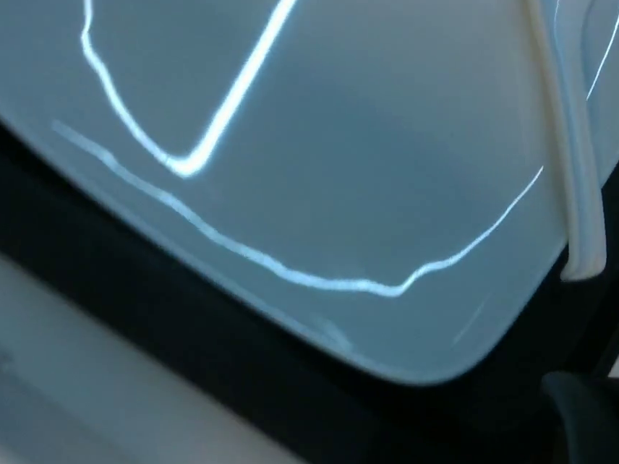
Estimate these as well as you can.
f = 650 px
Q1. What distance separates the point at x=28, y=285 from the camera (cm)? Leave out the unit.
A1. 25.0

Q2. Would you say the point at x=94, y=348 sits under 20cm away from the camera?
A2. no

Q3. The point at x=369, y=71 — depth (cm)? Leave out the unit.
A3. 25.6

